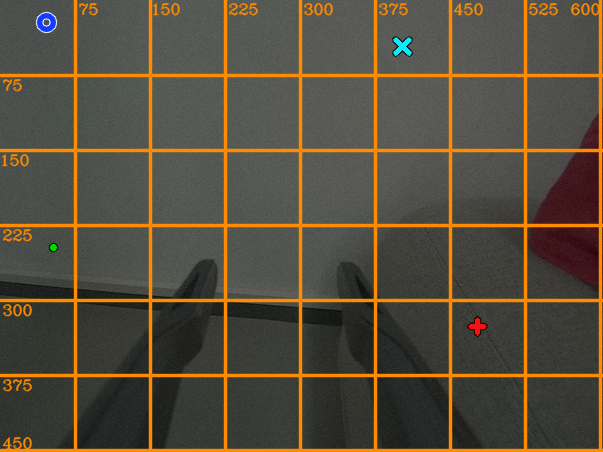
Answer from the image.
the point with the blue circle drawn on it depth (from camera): 33.5 centimeters
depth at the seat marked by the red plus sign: 17.9 centimeters
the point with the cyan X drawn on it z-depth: 35.7 centimeters
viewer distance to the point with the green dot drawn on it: 49.8 centimeters
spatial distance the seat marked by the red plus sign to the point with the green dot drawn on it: 62.7 centimeters
